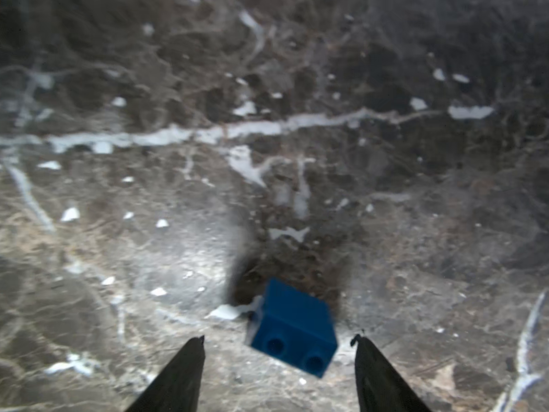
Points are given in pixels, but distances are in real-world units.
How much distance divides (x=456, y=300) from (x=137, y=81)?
0.584 ft

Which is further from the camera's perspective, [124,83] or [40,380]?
[40,380]

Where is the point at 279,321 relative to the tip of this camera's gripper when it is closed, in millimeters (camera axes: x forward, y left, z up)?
(-5, 0, 11)

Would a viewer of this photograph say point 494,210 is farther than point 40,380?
No

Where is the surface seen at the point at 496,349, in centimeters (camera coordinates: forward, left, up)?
(11.5, -11.4, -6.9)

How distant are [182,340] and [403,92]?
155 mm

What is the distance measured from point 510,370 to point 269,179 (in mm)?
155

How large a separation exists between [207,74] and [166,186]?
0.166 feet

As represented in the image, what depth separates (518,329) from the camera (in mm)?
112

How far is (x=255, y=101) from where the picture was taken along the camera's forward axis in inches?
4.05

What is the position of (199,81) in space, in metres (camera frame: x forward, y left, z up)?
(0.103, 0.033, 0.051)

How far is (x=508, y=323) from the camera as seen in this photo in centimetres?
11.2

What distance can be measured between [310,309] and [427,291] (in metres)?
0.060

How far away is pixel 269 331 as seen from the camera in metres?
0.089

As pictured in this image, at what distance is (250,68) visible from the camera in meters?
0.101

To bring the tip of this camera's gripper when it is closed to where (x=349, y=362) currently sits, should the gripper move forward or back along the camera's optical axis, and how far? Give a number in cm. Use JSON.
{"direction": "forward", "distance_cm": 2.6}

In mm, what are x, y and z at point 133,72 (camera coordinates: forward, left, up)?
(104, 62, 55)

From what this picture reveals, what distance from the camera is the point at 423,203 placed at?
10.6cm

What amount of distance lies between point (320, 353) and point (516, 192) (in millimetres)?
110

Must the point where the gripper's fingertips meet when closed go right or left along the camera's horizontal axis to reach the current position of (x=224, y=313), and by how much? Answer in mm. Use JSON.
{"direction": "left", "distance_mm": 28}

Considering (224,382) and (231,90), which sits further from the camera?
(224,382)

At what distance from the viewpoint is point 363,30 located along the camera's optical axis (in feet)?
0.316

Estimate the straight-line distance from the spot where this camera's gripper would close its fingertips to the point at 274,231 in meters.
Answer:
0.045

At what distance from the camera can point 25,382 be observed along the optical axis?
132 mm

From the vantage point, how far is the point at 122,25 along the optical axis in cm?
10.1
